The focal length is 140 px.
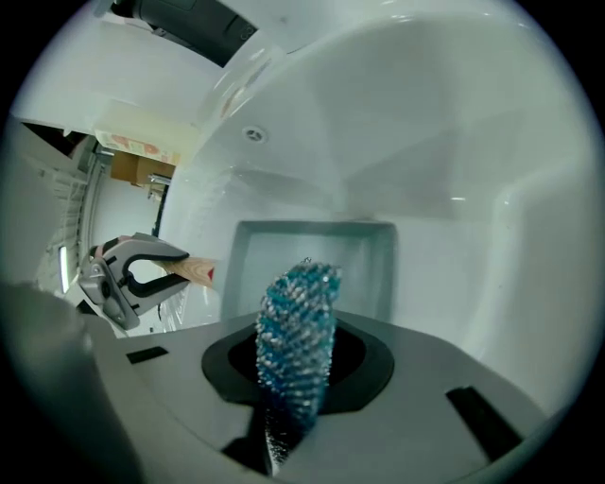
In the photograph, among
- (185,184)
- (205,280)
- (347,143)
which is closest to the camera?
(347,143)

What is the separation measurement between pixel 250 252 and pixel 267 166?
0.124 m

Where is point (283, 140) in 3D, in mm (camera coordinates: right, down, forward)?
(-19, -99, 125)

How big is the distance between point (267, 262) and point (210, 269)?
8.0 cm

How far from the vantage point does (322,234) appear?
0.180 m

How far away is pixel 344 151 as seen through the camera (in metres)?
0.118

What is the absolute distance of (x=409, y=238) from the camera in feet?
0.403

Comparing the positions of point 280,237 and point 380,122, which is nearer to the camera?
point 380,122

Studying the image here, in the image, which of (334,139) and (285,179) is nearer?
(334,139)

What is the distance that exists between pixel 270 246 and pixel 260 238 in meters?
0.021

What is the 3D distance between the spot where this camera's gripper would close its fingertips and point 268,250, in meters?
0.106

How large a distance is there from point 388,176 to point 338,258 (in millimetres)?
106

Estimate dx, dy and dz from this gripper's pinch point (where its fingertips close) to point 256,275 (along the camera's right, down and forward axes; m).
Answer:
(-0.056, -0.003, 0.085)

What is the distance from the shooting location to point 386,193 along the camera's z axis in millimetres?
136

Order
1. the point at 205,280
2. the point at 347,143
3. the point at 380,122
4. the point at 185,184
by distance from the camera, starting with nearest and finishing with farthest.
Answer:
1. the point at 380,122
2. the point at 347,143
3. the point at 205,280
4. the point at 185,184

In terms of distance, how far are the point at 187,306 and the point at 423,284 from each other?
1.043 ft

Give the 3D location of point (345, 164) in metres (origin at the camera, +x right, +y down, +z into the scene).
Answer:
(0.045, -0.077, 0.135)

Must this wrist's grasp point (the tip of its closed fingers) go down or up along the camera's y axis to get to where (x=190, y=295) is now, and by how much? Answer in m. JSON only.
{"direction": "down", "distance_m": 0.035}

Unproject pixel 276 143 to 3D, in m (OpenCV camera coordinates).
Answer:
(-0.027, -0.101, 0.131)

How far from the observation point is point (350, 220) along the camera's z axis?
144 millimetres

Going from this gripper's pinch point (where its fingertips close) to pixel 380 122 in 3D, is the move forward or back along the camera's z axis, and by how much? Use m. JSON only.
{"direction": "back", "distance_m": 0.030}

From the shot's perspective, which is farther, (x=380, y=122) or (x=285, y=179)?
(x=285, y=179)

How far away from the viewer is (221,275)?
0.554 feet

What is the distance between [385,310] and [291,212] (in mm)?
178

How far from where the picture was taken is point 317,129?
0.102m

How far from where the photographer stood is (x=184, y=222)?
0.286 meters

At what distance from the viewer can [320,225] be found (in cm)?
16.1
